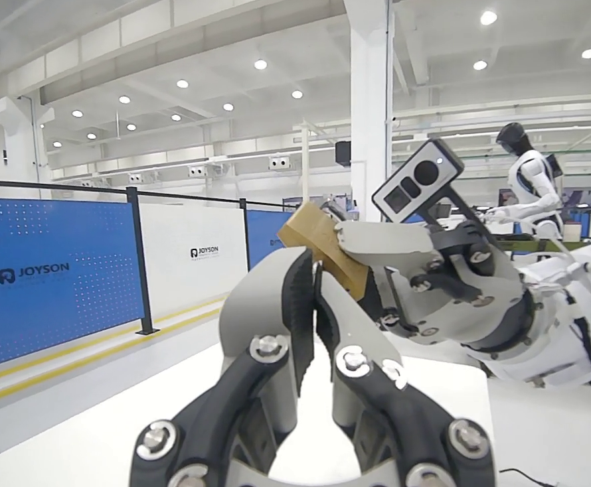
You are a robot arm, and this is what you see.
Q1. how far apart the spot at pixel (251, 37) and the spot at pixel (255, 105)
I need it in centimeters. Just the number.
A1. 171

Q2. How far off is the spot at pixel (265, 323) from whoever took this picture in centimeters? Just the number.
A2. 9

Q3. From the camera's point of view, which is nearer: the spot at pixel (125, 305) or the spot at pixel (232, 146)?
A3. spot at pixel (125, 305)

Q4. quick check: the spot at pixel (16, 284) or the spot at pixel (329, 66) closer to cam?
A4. spot at pixel (16, 284)

